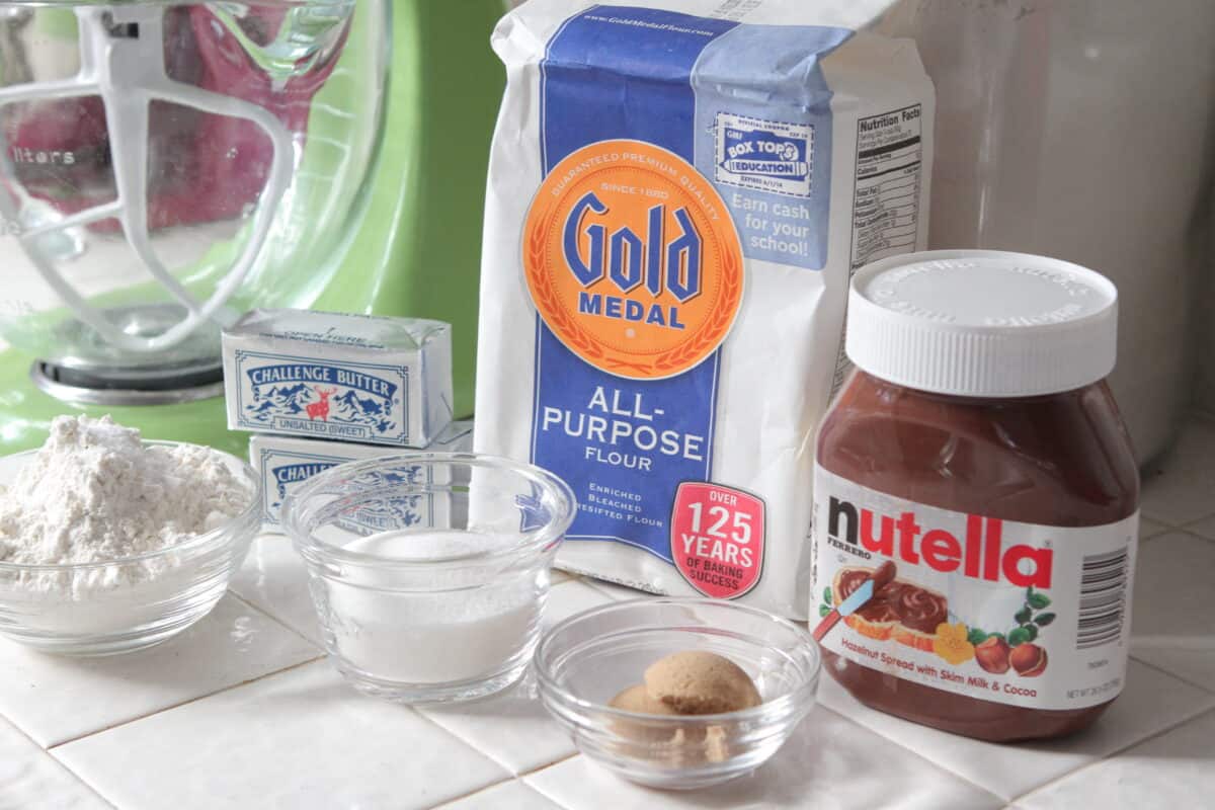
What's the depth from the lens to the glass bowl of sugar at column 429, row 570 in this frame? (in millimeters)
775 mm.
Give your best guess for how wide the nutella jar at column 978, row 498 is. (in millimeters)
97 mm.
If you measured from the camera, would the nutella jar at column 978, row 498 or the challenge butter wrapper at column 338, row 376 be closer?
The nutella jar.
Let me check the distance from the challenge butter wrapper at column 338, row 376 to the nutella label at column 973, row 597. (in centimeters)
26.3 cm.
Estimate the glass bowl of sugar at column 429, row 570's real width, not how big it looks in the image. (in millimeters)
81 mm.
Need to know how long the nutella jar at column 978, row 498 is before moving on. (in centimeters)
14.8 cm.
